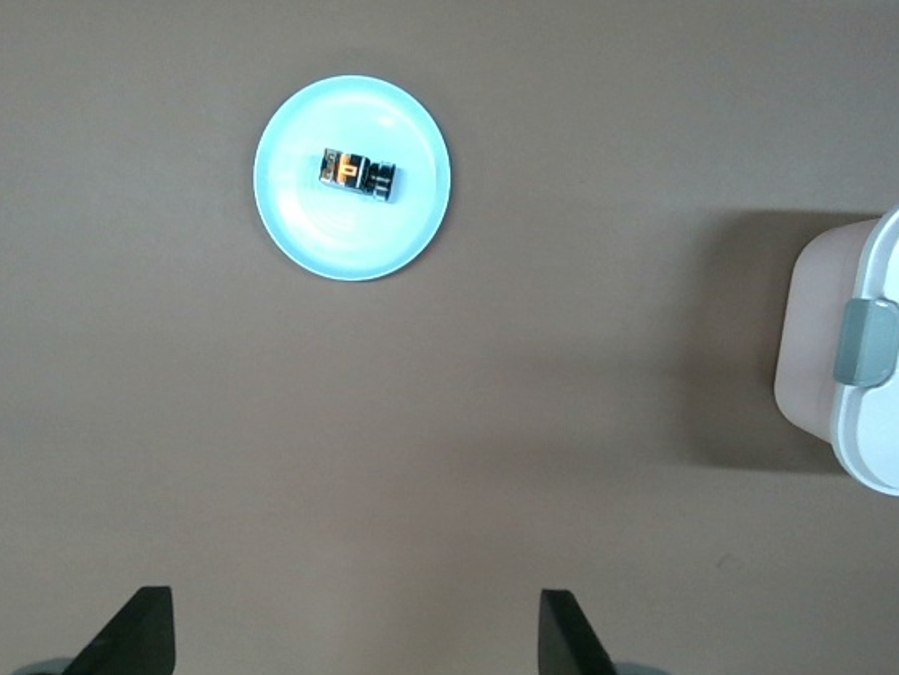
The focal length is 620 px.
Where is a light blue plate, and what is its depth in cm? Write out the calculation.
Pixel: (346, 236)
Edge pixels: (351, 76), (351, 279)
Apparent span = 279 - 76 = 203 px
Actual span ≈ 18.6 cm
Distance = focal length · actual span / apparent span = 620 · 18.6 / 203 = 56.8 cm
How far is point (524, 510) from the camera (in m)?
0.65
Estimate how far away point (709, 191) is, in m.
0.59
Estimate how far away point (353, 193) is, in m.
0.59
